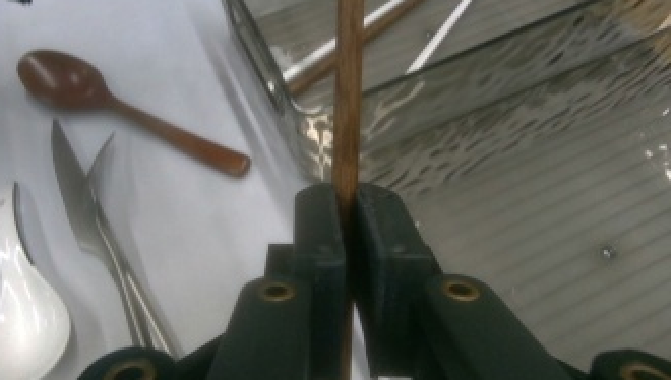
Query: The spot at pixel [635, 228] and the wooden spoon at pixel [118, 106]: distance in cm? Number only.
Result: 32.3
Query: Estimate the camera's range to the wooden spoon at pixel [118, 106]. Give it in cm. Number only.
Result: 28.5
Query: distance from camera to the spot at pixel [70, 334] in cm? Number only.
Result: 22.8
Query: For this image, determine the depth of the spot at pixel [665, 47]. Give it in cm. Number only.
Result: 25.0
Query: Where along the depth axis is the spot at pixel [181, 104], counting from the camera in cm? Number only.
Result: 29.6
